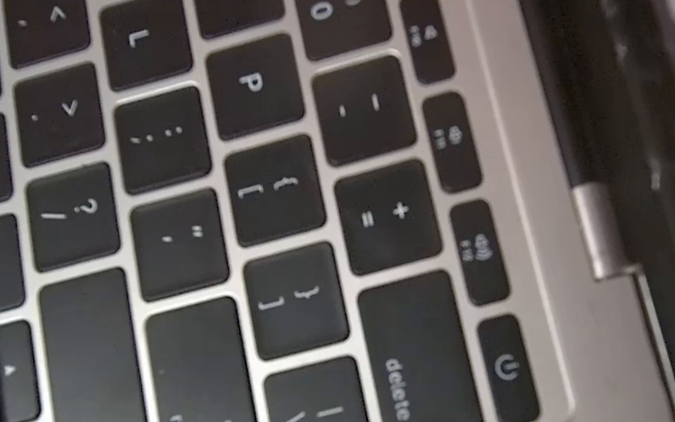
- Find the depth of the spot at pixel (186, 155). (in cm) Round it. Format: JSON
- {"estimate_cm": 10}
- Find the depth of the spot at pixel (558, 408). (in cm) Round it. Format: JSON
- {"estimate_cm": 8}
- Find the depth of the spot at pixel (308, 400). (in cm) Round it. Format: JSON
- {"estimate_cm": 9}
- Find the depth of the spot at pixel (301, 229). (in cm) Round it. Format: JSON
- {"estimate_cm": 10}
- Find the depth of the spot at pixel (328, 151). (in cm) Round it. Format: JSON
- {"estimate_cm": 10}
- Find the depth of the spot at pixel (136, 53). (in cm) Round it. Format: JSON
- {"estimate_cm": 11}
